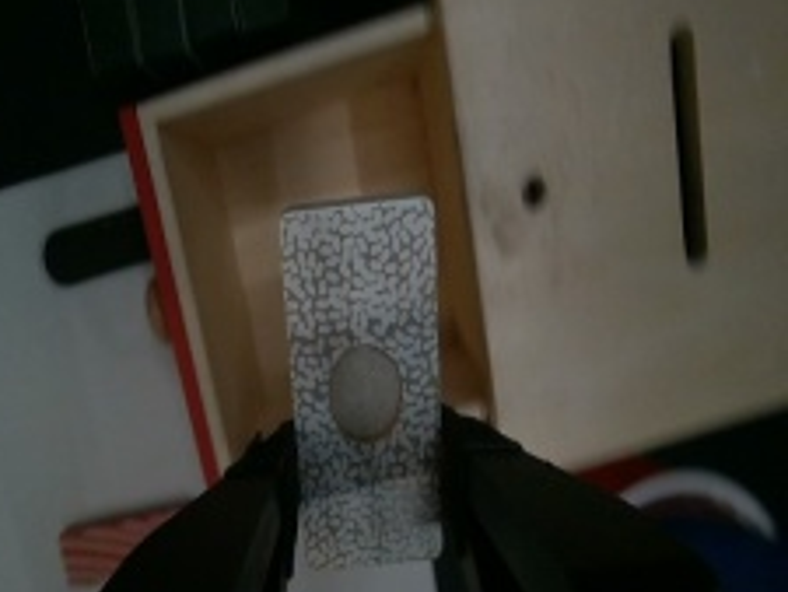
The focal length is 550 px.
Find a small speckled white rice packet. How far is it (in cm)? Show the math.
Location: (358, 387)
Edge pixels: (295, 385), (439, 378)
Apparent span = sqrt((439 - 295)^2 + (385 - 378)^2) = 144 px
Physical span ≈ 3.4 cm
Depth = focal length * physical span / apparent span = 550 * 3.4 / 144 = 13.0 cm
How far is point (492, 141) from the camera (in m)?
0.18
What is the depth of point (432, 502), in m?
0.14
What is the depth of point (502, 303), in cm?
19.1
